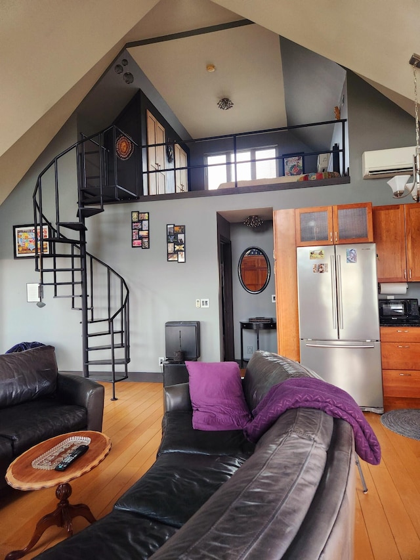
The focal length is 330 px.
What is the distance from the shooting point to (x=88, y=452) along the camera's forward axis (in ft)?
6.06

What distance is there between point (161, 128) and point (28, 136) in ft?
8.22

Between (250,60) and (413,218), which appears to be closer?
(413,218)

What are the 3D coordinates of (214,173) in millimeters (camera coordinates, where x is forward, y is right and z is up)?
(8055, 120, 2603)

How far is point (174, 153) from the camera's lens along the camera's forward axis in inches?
287

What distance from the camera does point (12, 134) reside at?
3.95 metres

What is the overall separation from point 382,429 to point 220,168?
21.5ft

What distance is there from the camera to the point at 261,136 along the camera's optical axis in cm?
780

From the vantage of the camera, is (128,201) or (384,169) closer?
(384,169)

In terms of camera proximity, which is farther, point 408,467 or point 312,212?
point 312,212

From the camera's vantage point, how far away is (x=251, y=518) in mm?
668

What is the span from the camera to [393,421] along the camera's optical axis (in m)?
3.34

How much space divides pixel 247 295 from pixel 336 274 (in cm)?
240

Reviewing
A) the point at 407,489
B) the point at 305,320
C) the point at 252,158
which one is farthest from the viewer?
the point at 252,158

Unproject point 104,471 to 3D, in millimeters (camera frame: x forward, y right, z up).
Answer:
(2551, -822, -1481)

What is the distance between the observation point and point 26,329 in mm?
5445

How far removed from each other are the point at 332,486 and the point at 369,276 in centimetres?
324

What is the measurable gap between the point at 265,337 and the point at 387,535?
4098mm

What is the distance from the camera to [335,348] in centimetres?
374

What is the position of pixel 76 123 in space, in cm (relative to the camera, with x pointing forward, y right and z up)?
(527, -214, 250)

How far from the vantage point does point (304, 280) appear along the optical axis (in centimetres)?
387

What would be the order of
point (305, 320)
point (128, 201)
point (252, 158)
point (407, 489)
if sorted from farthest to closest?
point (252, 158) > point (128, 201) > point (305, 320) > point (407, 489)

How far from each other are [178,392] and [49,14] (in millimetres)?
3863
